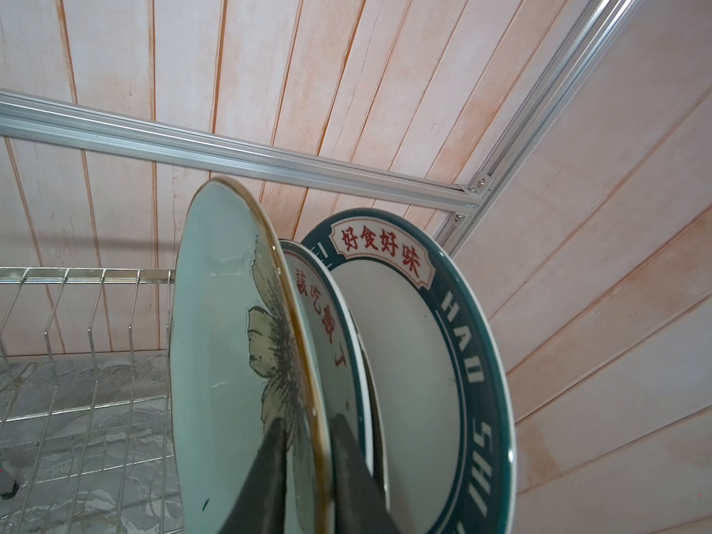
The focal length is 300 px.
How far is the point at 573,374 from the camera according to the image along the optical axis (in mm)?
446

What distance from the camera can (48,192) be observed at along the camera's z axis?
0.302 m

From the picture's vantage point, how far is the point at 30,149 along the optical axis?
10.69 inches

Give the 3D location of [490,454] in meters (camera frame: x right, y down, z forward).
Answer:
(0.044, 0.059, 0.110)

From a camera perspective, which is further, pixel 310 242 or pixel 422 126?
pixel 422 126

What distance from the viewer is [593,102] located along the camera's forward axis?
17.01 inches

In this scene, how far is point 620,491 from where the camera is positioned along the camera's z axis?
405 millimetres

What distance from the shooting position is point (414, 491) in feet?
0.454

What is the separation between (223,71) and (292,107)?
0.282ft

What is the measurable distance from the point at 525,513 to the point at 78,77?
2.512 feet

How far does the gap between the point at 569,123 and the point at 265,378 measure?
507 mm

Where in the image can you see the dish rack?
(39, 274)

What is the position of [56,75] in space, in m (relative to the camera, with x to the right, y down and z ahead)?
(-0.298, -0.180, 0.249)

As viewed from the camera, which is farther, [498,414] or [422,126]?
[422,126]

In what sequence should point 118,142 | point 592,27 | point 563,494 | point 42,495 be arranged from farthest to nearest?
point 563,494
point 592,27
point 42,495
point 118,142

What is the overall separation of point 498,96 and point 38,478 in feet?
2.536

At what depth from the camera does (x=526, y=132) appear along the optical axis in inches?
18.41

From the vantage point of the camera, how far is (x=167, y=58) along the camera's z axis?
0.918 ft
